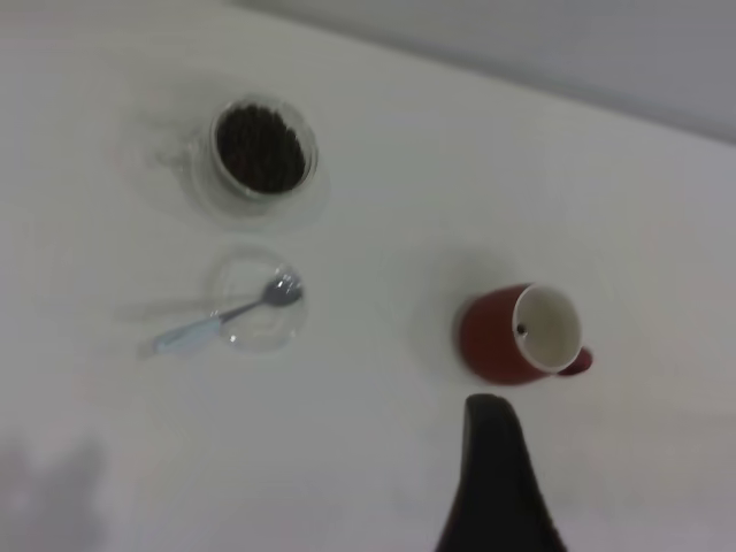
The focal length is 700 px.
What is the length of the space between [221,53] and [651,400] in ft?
1.877

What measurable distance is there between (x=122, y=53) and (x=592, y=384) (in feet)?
1.817

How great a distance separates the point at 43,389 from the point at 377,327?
27.8 centimetres

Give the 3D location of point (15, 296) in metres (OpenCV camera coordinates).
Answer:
(-0.263, 0.009, 0.520)

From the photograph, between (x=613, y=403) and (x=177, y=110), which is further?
(x=613, y=403)

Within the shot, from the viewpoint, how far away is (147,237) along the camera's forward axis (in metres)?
0.571

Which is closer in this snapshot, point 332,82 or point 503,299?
point 503,299

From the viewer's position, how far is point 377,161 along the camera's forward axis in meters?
0.688

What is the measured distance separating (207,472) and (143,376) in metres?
0.089

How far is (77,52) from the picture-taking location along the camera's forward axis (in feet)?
1.902

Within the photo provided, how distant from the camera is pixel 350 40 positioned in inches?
27.81

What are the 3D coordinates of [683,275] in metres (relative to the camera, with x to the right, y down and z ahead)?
(0.369, -0.010, 0.852)

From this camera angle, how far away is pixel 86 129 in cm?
56.9

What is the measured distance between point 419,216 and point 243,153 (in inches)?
8.20

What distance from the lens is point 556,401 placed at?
71.9cm

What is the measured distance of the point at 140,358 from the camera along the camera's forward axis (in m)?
0.549

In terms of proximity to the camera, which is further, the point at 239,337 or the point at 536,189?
the point at 536,189

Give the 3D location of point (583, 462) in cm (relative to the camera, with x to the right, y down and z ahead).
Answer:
(21.0, 18.1, 71.7)

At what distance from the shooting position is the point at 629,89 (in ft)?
2.787

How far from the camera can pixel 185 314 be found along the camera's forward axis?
0.571 metres

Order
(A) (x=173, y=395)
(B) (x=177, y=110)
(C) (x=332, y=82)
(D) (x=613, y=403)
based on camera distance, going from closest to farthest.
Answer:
1. (A) (x=173, y=395)
2. (B) (x=177, y=110)
3. (C) (x=332, y=82)
4. (D) (x=613, y=403)

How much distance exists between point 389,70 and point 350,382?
32.3 centimetres

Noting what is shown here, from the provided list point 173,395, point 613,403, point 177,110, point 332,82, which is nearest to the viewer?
point 173,395
